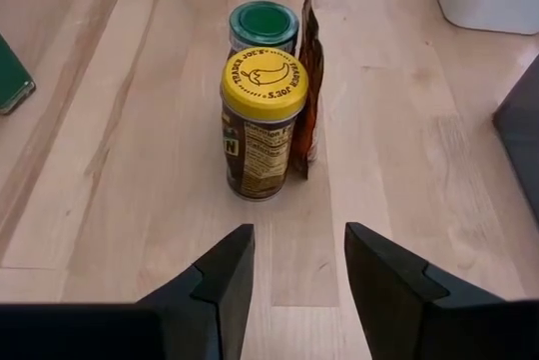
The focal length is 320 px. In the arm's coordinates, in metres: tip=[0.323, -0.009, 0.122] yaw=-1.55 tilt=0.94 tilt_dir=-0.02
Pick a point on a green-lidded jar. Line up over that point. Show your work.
Green-lidded jar: at (264, 25)
Spot straight below the gripper: (273, 313)
Offset right in the picture ≈ -0.012 m
Offset up in the picture ≈ 0.148 m
Picture right, in the arm's axes = (cos(yaw), sin(yaw)) = (cos(-1.55), sin(-1.55)) = (0.021, -1.000)
Picture up, in the arm's axes = (-sin(yaw), cos(yaw)) = (1.000, 0.021)
Move = offset right * picture right + offset up * picture up = -0.012 * (0.021, -1.000) + 0.148 * (1.000, 0.021) = (0.148, 0.015) m
Goal = tip + move = (0.323, -0.009) + (0.148, 0.015) = (0.471, 0.006) m
Distance to move = sqrt(0.148^2 + 0.015^2) = 0.149 m
Lined up before moving (within 0.02 m)? 0.149 >= 0.02, so no
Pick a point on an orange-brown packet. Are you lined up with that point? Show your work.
Orange-brown packet: at (307, 90)
Spot straight below the gripper: (273, 313)
Offset right in the picture ≈ 0.013 m
Offset up in the picture ≈ 0.097 m
Picture right, in the arm's axes = (cos(yaw), sin(yaw)) = (cos(-1.55), sin(-1.55)) = (0.021, -1.000)
Picture up, in the arm's axes = (-sin(yaw), cos(yaw)) = (1.000, 0.021)
Move = offset right * picture right + offset up * picture up = 0.013 * (0.021, -1.000) + 0.097 * (1.000, 0.021) = (0.097, -0.011) m
Goal = tip + move = (0.323, -0.009) + (0.097, -0.011) = (0.420, -0.020) m
Distance to move = sqrt(0.097^2 + (-0.011)^2) = 0.098 m
Lined up (within 0.02 m)? 0.098 >= 0.02, so no
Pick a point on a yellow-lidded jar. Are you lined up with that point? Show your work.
Yellow-lidded jar: at (264, 120)
Spot straight below the gripper: (273, 313)
Offset right in the picture ≈ -0.011 m
Offset up in the picture ≈ 0.078 m
Picture right, in the arm's axes = (cos(yaw), sin(yaw)) = (cos(-1.55), sin(-1.55)) = (0.021, -1.000)
Picture up, in the arm's axes = (-sin(yaw), cos(yaw)) = (1.000, 0.021)
Move = offset right * picture right + offset up * picture up = -0.011 * (0.021, -1.000) + 0.078 * (1.000, 0.021) = (0.078, 0.013) m
Goal = tip + move = (0.323, -0.009) + (0.078, 0.013) = (0.401, 0.004) m
Distance to move = sqrt(0.078^2 + 0.013^2) = 0.079 m
Lined up (within 0.02 m)? 0.079 >= 0.02, so no
